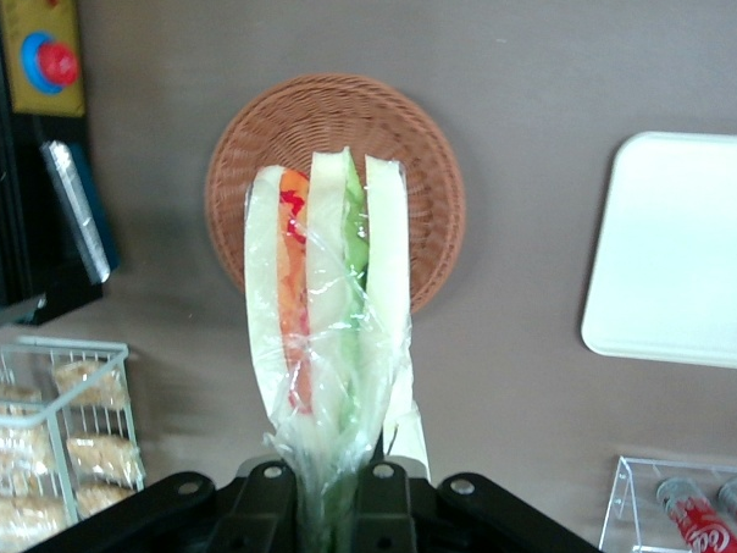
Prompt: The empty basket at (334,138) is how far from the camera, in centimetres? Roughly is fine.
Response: 54 cm

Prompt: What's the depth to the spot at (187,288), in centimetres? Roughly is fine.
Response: 65 cm

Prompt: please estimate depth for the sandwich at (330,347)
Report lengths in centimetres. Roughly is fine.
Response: 13 cm

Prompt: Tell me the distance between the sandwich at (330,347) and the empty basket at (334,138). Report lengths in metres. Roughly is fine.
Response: 0.45 m

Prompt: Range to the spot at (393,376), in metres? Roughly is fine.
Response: 0.13 m

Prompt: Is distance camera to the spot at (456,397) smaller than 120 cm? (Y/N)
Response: Y

